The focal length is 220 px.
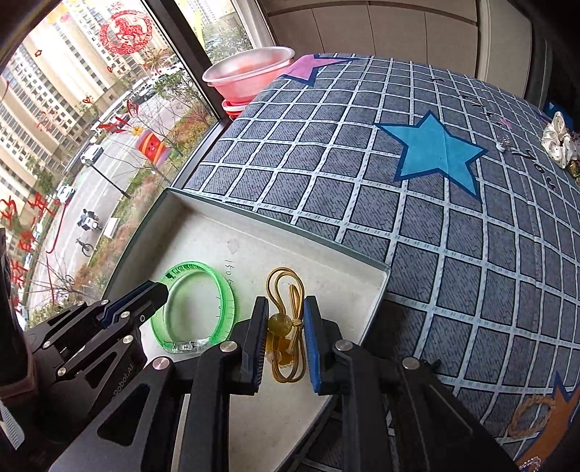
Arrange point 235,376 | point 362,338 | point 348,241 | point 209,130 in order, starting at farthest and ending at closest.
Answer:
point 209,130
point 348,241
point 362,338
point 235,376

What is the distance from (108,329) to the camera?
0.100m

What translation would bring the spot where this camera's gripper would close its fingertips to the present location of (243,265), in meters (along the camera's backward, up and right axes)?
(-0.039, 0.023, -0.032)

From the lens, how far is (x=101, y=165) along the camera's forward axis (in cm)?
56.1

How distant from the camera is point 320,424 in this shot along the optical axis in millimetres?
109

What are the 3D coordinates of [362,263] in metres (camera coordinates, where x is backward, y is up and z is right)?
(-0.118, -0.008, 0.043)

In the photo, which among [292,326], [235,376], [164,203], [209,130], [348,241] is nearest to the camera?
[235,376]

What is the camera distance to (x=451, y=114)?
18.2 cm

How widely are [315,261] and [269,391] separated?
94mm

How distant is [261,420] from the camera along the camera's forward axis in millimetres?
116

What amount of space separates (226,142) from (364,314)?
0.247 meters

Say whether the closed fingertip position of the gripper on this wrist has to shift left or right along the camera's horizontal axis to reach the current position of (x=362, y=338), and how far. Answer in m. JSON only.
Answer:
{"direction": "right", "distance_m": 0.037}

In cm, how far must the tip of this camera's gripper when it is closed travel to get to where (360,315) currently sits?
4.8

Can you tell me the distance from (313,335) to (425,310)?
0.294ft

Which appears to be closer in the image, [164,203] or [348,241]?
[348,241]

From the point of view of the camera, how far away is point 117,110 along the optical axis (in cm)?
53.4

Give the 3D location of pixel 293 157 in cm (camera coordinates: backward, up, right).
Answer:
(-21.0, 9.1, 1.0)

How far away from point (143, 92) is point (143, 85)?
31mm

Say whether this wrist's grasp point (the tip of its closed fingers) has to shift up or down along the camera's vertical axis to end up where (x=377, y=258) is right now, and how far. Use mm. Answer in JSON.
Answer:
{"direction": "up", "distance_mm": 29}

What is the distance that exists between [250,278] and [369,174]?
132 mm

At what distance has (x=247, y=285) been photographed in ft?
0.529

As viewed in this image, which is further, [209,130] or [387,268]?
[209,130]

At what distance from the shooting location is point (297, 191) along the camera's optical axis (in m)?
0.190

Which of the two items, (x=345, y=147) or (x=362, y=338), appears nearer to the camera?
(x=362, y=338)

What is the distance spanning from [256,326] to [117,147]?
89.4cm

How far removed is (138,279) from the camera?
0.193 meters

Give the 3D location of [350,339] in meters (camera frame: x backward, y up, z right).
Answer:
(-0.126, -0.056, 0.041)
